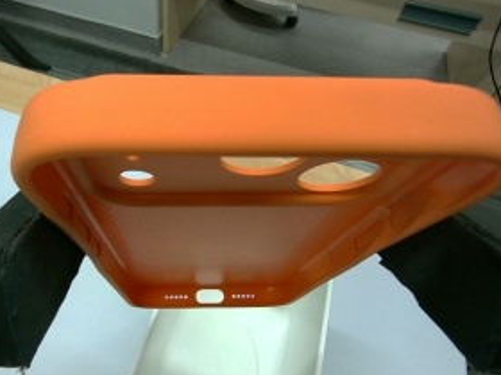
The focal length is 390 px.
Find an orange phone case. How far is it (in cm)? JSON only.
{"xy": [226, 184], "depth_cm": 7.3}
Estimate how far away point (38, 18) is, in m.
1.687
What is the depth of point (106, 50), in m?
1.613
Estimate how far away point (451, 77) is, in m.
1.561
